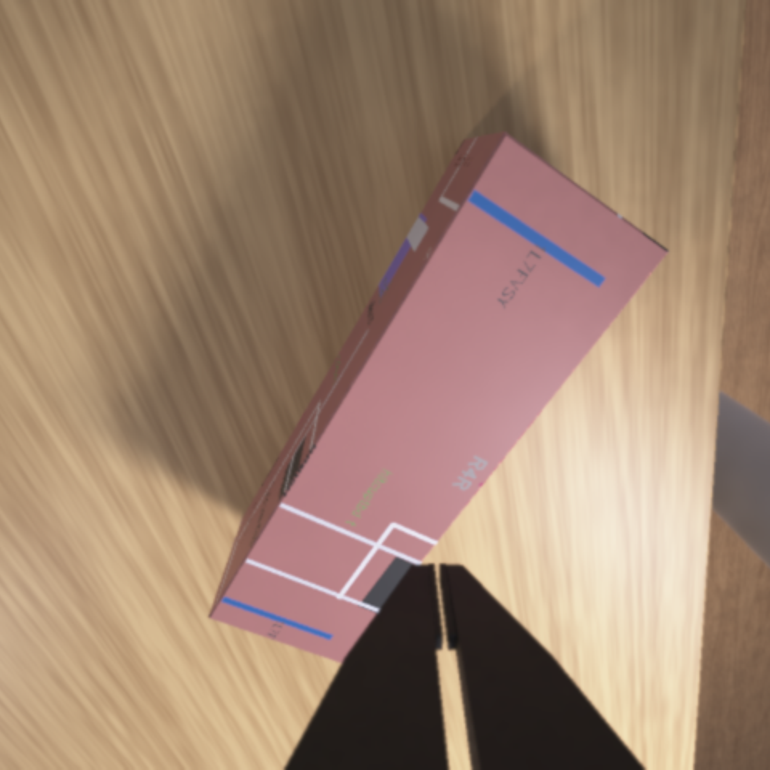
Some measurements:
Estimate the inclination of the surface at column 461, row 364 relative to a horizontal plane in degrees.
0 deg

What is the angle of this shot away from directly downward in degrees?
25 deg

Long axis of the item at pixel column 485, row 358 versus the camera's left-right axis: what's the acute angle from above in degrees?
60 deg

